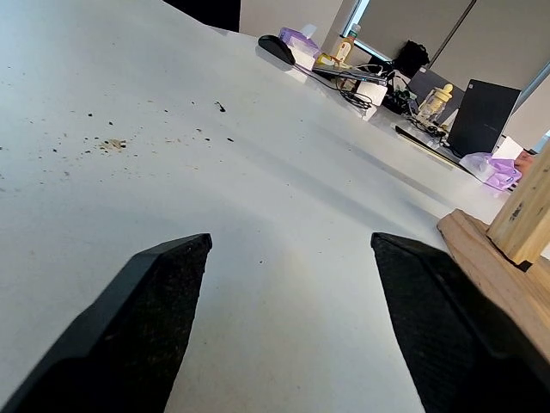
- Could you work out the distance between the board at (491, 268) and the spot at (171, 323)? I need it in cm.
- 24.9 cm.
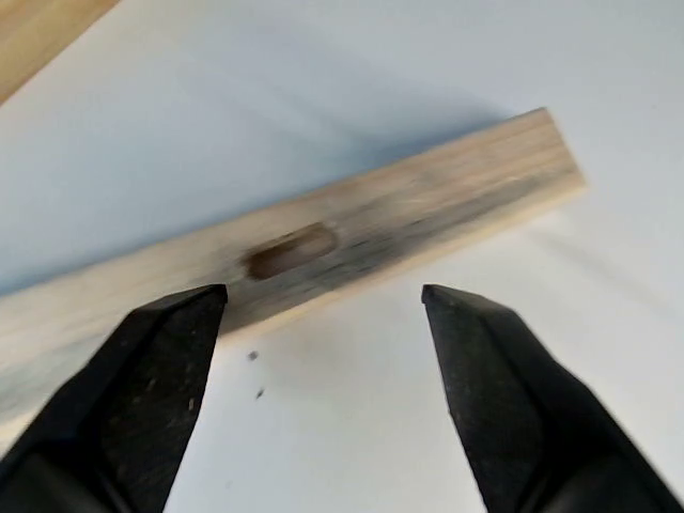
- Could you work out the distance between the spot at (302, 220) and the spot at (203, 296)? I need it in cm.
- 4.4 cm.
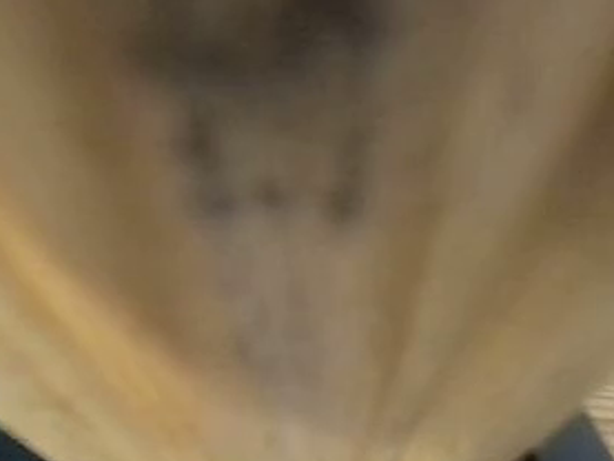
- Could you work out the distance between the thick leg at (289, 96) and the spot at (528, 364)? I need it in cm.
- 3.4 cm.
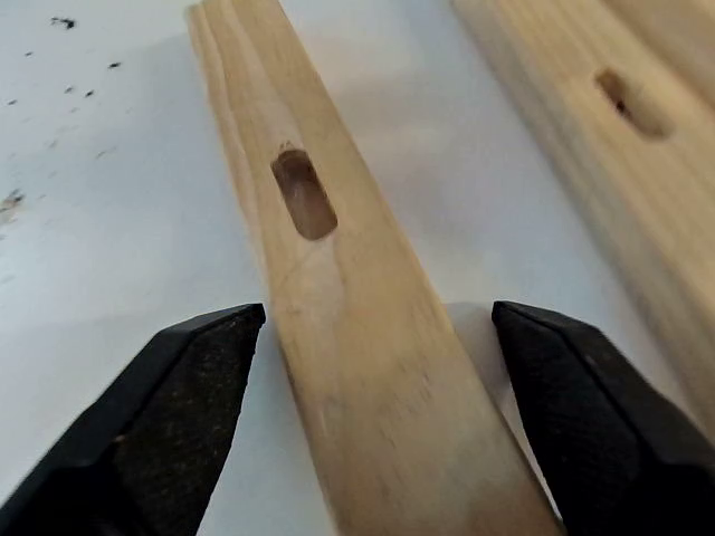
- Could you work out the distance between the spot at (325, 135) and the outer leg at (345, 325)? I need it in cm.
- 6.0 cm.
